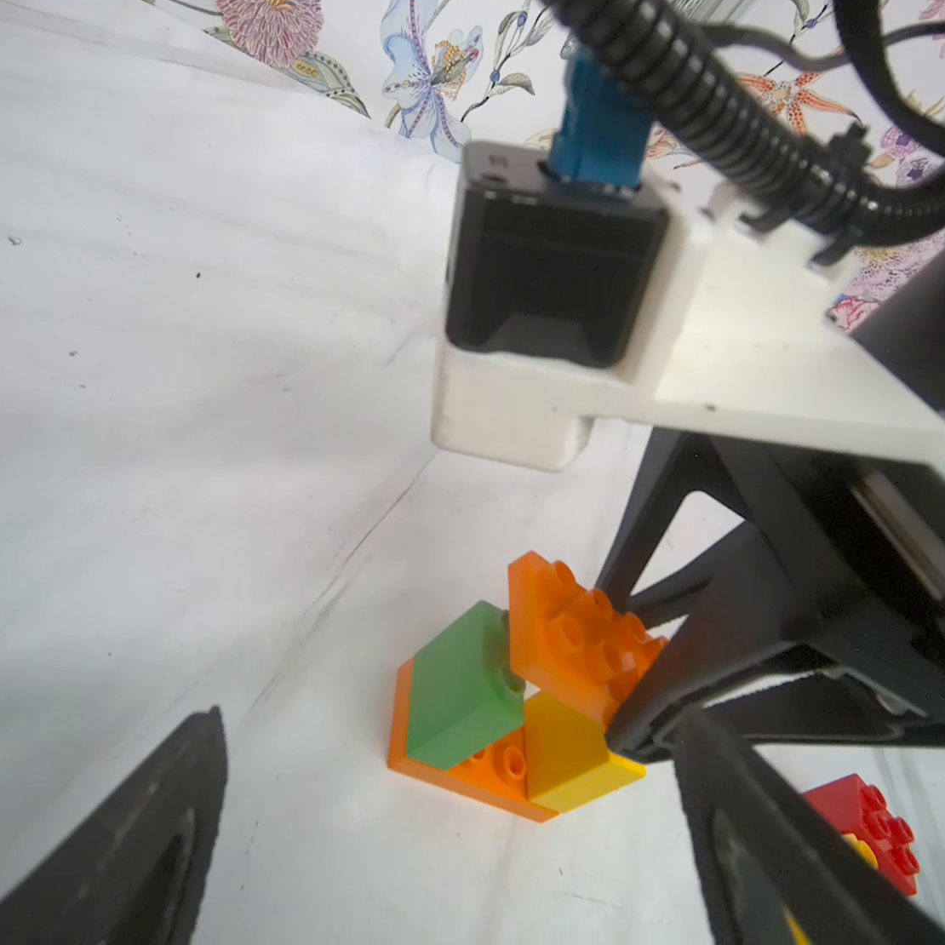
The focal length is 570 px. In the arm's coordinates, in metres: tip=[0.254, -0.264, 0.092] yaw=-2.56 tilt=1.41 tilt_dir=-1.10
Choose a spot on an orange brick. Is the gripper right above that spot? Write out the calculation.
Orange brick: at (578, 649)
Going straight down, the gripper lands at: (246, 883)
Gap right in the image ~ 0.042 m
Gap up in the image ~ 0.035 m
Image right, in the arm's axes = (cos(yaw), sin(yaw)) = (cos(-2.56), sin(-2.56)) = (-0.836, -0.549)
Image up, in the arm's axes = (-sin(yaw), cos(yaw)) = (0.549, -0.836)
Move = gap right * image right + gap up * image up = 0.042 * (-0.836, -0.549) + 0.035 * (0.549, -0.836) = (-0.016, -0.052) m
Goal = tip + move = (0.254, -0.264) + (-0.016, -0.052) = (0.238, -0.316) m
Distance to move = sqrt((-0.016)**2 + (-0.052)**2) = 0.054 m
Lined up (within 0.02 m)? 0.054 >= 0.02, so no
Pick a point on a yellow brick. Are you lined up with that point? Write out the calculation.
Yellow brick: at (573, 765)
Going straight down, the gripper lands at: (246, 883)
Gap right in the image ~ 0.078 m
Gap up in the image ~ 0.031 m
Image right, in the arm's axes = (cos(yaw), sin(yaw)) = (cos(-2.56), sin(-2.56)) = (-0.836, -0.549)
Image up, in the arm's axes = (-sin(yaw), cos(yaw)) = (0.549, -0.836)
Move = gap right * image right + gap up * image up = 0.078 * (-0.836, -0.549) + 0.031 * (0.549, -0.836) = (-0.048, -0.069) m
Goal = tip + move = (0.254, -0.264) + (-0.048, -0.069) = (0.206, -0.333) m
Distance to move = sqrt((-0.048)**2 + (-0.069)**2) = 0.084 m
Lined up (within 0.02 m)? 0.084 >= 0.02, so no
